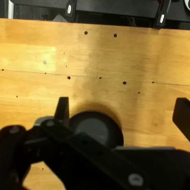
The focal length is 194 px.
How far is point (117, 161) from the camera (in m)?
0.076
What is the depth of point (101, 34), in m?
0.534
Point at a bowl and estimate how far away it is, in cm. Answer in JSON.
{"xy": [99, 129], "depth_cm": 55.9}
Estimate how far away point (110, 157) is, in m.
0.079
